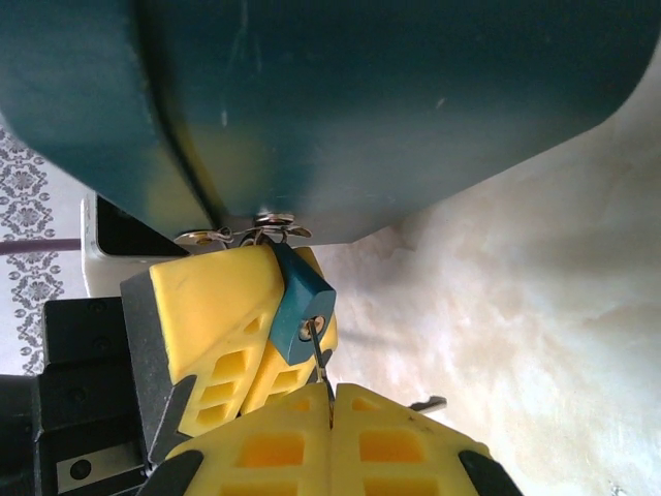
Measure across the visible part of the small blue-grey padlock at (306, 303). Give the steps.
Real span: about 1.5 cm
Edges: (280, 303), (334, 304)
Span in the image = sqrt((334 - 280)^2 + (304 - 303)^2) = 54 px
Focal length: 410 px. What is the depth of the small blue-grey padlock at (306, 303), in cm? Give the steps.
Depth = focal length * real span / span in the image = 410 * 1.5 / 54 = 11.4 cm
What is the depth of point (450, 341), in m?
0.16
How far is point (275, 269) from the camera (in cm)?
11.0
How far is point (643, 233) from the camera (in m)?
0.08
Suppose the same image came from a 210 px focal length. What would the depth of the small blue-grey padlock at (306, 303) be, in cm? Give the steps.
Depth = focal length * real span / span in the image = 210 * 1.5 / 54 = 5.8 cm
